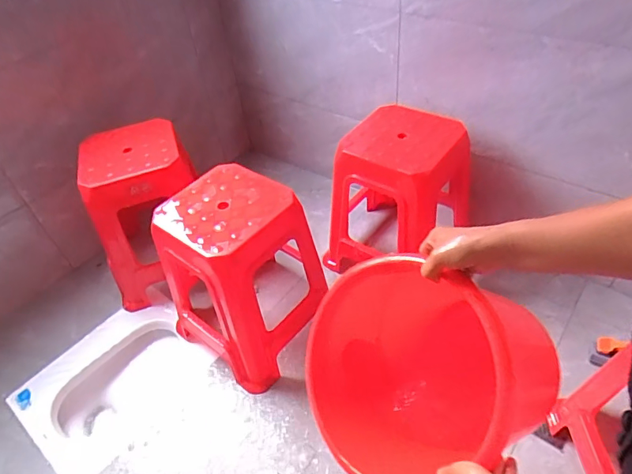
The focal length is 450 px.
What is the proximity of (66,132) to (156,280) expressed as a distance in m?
0.603

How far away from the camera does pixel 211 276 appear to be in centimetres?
109.8

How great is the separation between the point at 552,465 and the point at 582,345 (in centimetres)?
39.9

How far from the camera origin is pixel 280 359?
1.365 metres

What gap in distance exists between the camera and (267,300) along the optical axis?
155.8 centimetres

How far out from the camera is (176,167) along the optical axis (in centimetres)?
133.1

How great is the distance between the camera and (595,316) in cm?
135.4

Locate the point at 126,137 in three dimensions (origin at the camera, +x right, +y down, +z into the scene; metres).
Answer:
(-0.601, -0.315, 1.428)

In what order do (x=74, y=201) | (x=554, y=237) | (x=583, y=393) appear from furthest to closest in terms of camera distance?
(x=74, y=201), (x=583, y=393), (x=554, y=237)

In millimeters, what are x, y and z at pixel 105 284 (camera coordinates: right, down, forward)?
(-753, 168, 1609)

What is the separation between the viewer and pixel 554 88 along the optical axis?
119.1 cm

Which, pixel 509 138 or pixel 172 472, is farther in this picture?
pixel 509 138

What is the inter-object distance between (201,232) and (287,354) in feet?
1.633

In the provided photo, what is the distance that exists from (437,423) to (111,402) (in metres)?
1.149

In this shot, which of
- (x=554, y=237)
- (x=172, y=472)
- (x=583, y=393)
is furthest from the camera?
(x=172, y=472)

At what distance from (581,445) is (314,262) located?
31.75 inches

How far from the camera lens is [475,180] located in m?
1.491

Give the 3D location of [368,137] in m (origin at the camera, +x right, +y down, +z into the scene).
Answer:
(0.155, -0.294, 1.324)

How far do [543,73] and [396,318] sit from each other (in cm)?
85.9

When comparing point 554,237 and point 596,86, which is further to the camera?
point 596,86

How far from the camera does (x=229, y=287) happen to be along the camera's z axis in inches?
44.52

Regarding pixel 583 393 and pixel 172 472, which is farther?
pixel 172 472

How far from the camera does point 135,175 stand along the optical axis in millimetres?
1301
